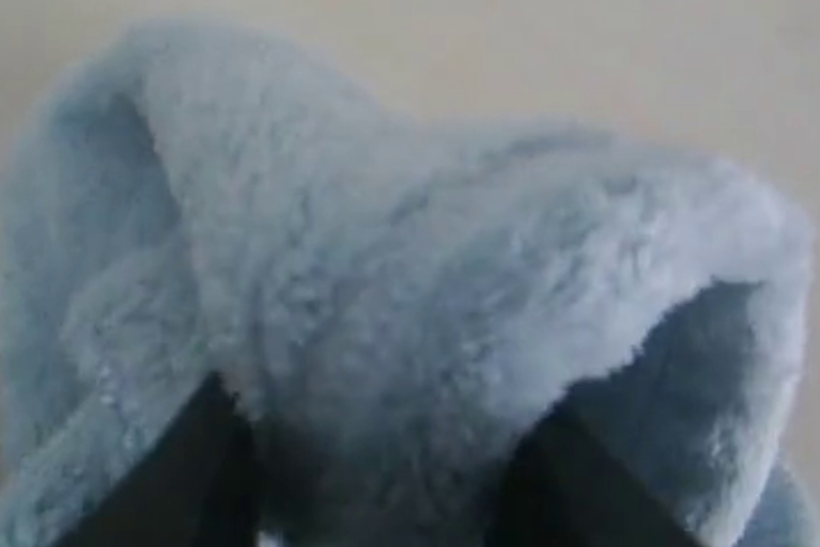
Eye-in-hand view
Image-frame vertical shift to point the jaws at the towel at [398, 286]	up
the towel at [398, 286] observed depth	10 centimetres
